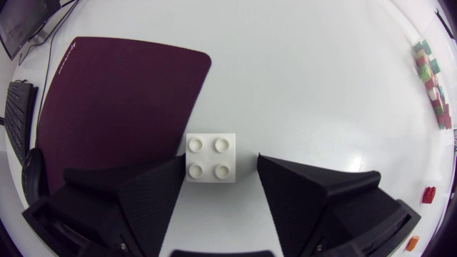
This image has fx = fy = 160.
In the real world, how wide is the white duplo brick?
Answer: 3.2 centimetres
How much is the distance from the white duplo brick located at (211, 157) to the maroon mat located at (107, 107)?
Answer: 11.1 centimetres
